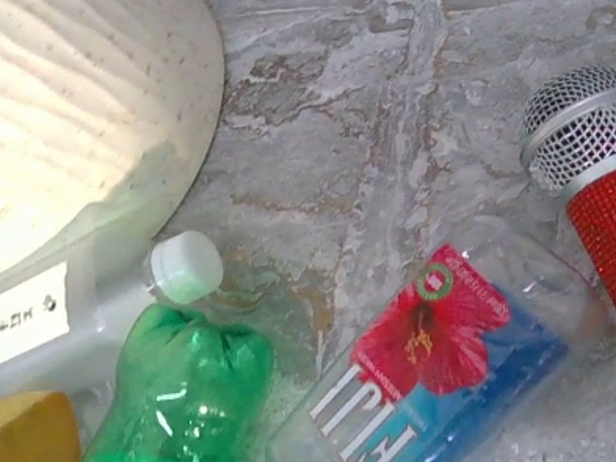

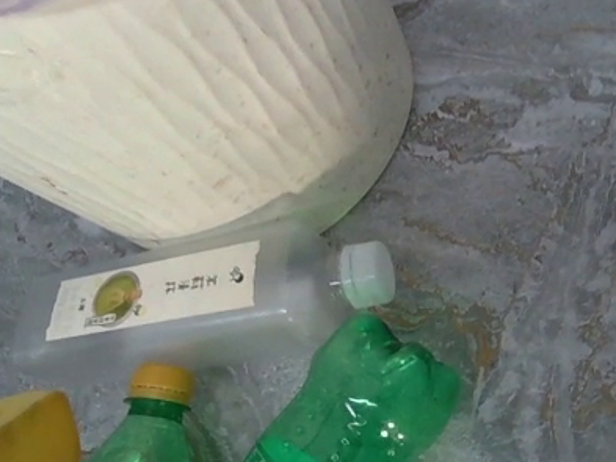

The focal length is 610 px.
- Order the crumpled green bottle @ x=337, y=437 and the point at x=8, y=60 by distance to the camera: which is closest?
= point at x=8, y=60
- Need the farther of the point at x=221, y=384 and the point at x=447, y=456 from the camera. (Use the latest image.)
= point at x=221, y=384
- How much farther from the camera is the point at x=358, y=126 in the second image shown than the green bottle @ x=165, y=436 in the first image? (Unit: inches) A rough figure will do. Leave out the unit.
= 3
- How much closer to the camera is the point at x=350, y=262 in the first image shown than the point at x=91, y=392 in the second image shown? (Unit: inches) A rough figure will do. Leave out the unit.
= 4
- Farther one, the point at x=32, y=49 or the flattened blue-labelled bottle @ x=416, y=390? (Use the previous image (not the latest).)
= point at x=32, y=49
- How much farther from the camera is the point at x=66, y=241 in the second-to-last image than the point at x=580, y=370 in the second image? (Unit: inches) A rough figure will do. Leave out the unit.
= 2
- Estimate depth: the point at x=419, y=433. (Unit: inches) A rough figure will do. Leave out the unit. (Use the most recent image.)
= 10
